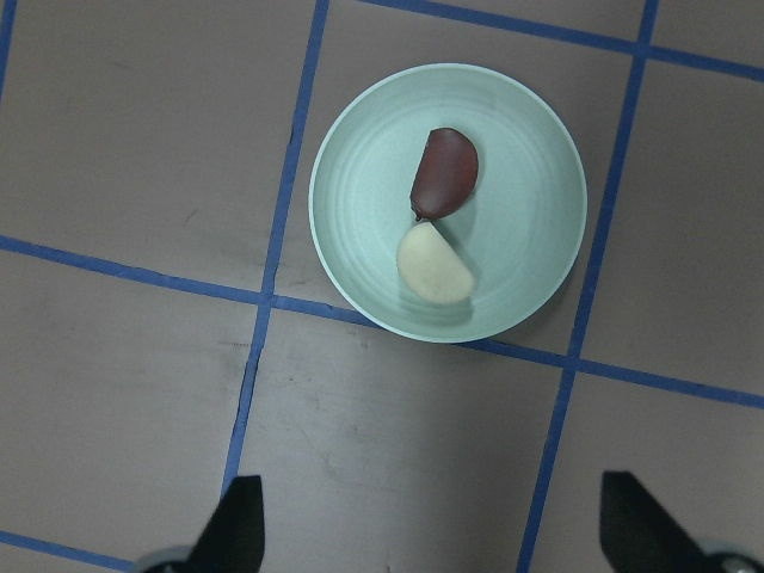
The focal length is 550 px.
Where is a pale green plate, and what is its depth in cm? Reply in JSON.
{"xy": [516, 233], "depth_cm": 42.2}
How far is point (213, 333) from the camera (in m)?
0.44
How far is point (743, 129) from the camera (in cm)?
41.3
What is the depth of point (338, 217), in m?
0.42
